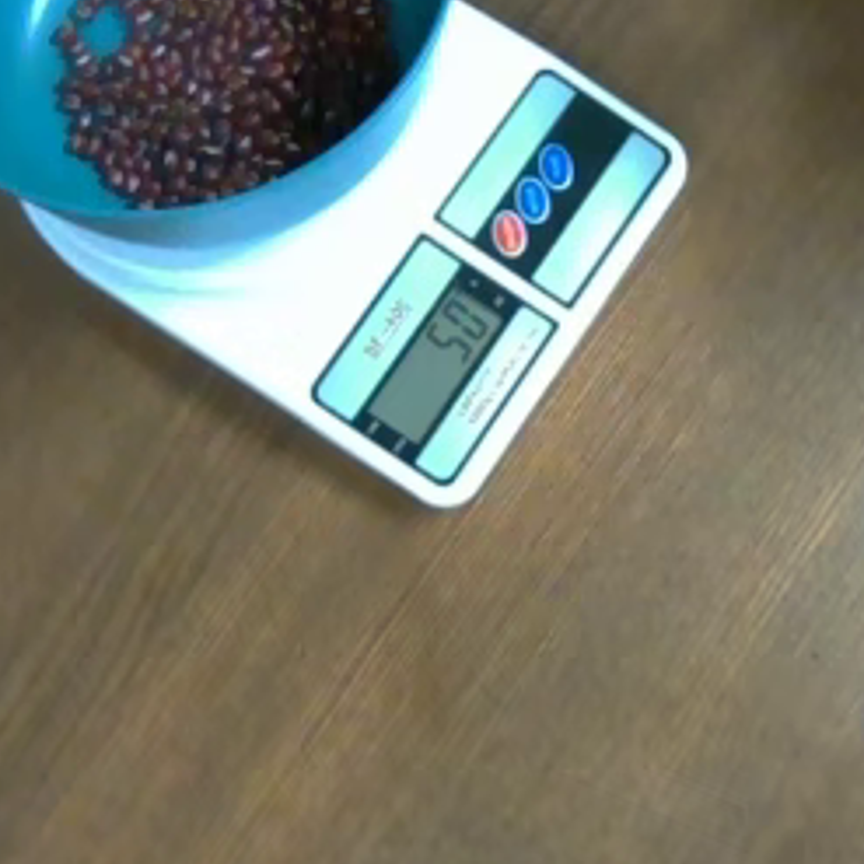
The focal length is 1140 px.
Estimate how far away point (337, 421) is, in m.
0.373
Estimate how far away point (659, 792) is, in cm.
37.0
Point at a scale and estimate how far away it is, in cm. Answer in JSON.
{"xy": [404, 316], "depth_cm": 37.8}
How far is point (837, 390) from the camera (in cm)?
39.4
